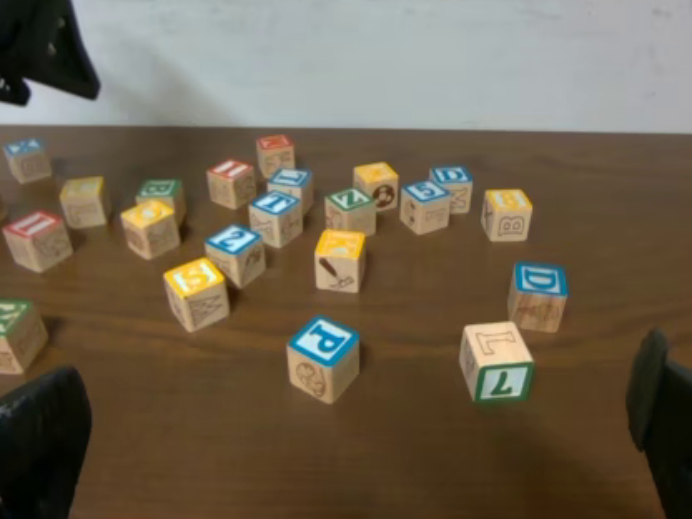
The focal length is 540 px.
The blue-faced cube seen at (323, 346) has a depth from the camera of 0.288 m.
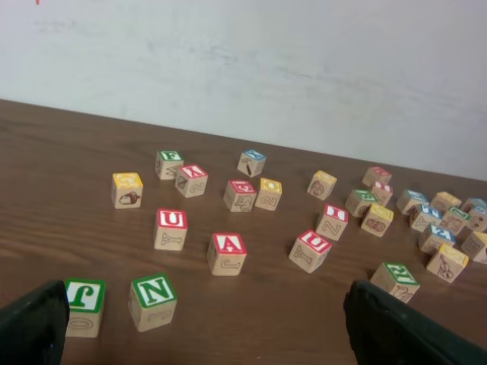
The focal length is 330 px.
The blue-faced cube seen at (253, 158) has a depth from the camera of 0.504 m.
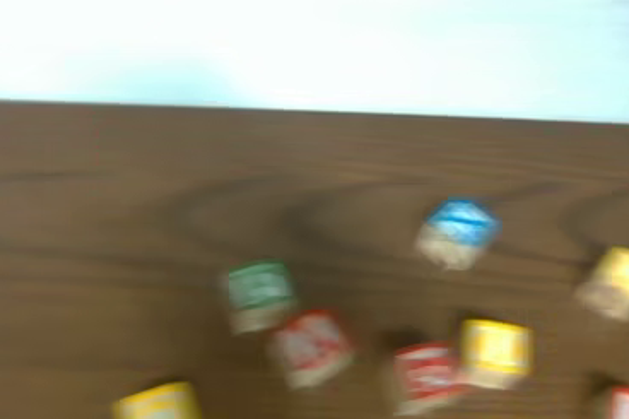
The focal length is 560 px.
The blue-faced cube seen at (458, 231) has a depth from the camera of 0.356 m.
